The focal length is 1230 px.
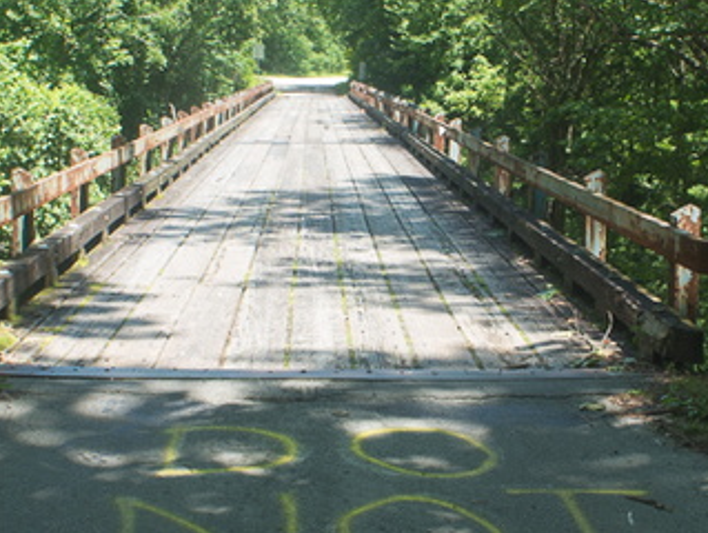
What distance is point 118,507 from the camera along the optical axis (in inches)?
195

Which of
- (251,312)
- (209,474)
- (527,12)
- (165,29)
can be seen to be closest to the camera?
(209,474)

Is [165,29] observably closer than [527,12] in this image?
No

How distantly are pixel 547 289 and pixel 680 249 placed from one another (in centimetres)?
263

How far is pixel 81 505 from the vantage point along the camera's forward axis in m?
4.97

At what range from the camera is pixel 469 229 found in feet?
43.2

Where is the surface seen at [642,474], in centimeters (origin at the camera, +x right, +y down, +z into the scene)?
(125, 90, 536)

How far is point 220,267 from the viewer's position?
1067 cm

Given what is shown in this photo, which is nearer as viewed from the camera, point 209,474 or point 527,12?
point 209,474

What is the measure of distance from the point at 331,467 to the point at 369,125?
2747cm

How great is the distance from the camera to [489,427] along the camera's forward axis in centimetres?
606

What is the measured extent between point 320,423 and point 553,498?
141 cm

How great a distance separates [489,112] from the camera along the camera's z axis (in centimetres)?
2498

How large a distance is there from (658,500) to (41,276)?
18.1 ft

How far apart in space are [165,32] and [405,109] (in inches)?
704

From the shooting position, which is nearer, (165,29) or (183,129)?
(183,129)

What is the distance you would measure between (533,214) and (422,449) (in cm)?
626

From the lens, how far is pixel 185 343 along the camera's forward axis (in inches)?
313

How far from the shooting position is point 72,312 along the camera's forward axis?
8.75 meters

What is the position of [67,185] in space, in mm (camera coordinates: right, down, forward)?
(-2483, -707, 10638)

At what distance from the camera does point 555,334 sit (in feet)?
26.7

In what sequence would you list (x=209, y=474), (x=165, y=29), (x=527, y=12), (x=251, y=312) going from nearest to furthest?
(x=209, y=474) < (x=251, y=312) < (x=527, y=12) < (x=165, y=29)

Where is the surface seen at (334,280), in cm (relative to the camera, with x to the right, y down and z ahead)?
(-16, 11, 1006)
